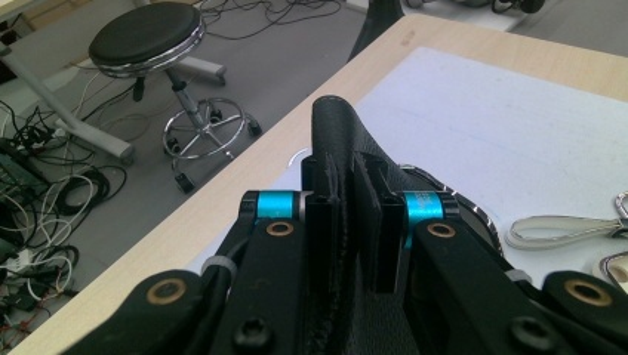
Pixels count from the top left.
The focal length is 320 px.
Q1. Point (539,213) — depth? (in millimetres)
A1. ~263 millimetres

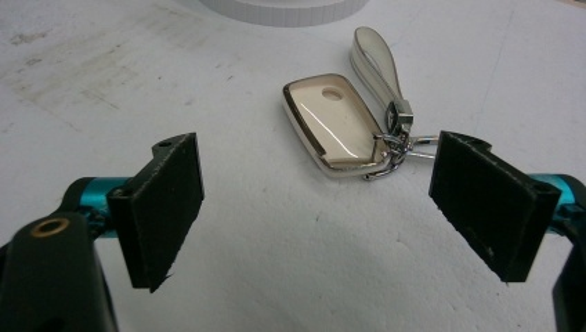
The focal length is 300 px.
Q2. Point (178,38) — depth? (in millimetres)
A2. ~217 millimetres

